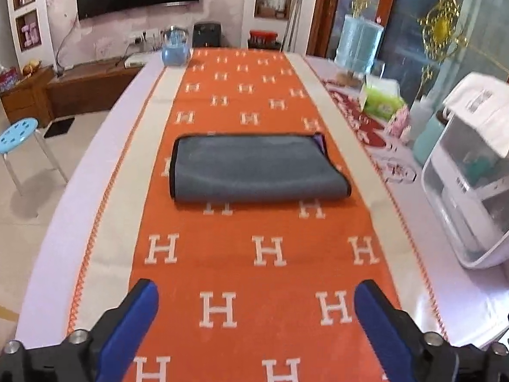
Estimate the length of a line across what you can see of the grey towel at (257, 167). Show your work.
True size ~ 29.2 cm
Opposite edges: (169, 169), (335, 167)
Size in the image = sqrt((335 - 169)**2 + (169 - 167)**2) = 166 px
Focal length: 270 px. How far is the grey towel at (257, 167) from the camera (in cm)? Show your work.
Distance from the camera = focal length * true size / size in the image = 270 * 29.2 / 166 = 47.5 cm
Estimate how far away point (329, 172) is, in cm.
45.7
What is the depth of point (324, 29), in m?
1.40
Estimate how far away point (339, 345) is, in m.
0.29
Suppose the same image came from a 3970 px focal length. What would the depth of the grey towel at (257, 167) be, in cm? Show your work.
Distance from the camera = focal length * true size / size in the image = 3970 * 29.2 / 166 = 698.3 cm
